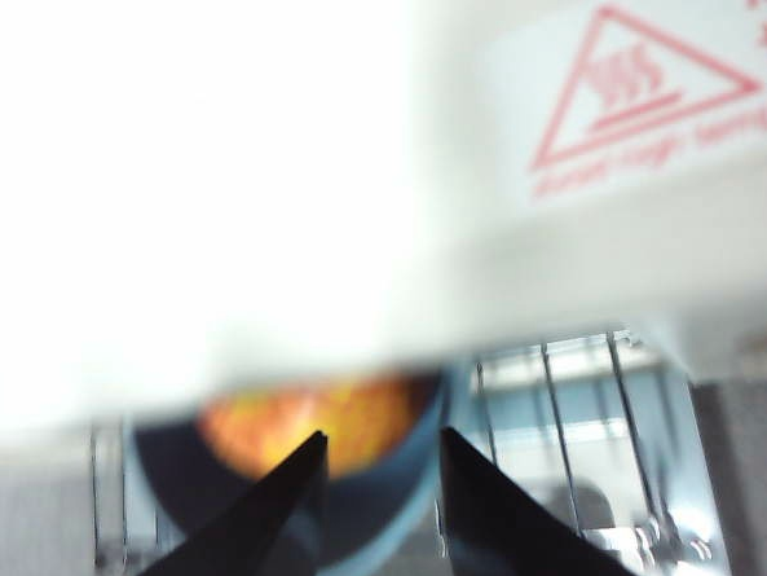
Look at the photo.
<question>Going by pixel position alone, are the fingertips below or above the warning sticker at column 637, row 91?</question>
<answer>Below</answer>
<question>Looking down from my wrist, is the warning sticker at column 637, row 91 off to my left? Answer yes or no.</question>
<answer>No</answer>
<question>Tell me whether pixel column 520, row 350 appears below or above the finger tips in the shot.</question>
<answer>Above</answer>
